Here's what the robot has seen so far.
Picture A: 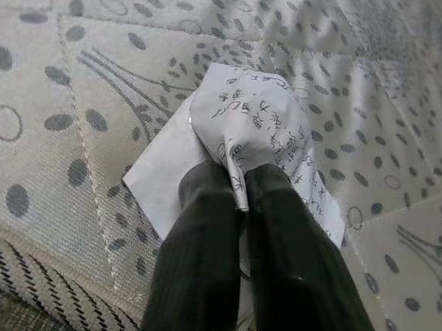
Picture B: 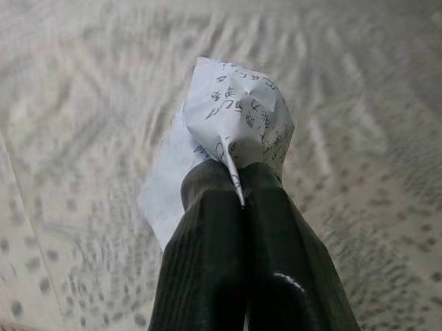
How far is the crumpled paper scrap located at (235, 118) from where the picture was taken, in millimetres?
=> approx. 96 mm
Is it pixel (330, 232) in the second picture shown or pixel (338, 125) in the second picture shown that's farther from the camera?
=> pixel (338, 125) in the second picture shown
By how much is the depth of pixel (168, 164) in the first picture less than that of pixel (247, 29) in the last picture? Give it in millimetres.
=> 327 mm
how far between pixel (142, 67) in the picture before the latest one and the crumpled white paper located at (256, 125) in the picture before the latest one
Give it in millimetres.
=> approx. 48 mm
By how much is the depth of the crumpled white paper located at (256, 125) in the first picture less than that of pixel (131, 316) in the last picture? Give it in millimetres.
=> 48 mm
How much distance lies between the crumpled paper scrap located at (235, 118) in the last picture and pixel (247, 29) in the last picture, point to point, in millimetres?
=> approx. 382 mm
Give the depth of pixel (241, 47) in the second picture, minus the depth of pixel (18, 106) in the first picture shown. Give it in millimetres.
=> 302 mm
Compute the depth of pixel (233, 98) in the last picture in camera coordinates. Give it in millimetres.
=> approx. 105 mm
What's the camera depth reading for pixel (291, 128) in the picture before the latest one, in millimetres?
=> approx. 119 mm
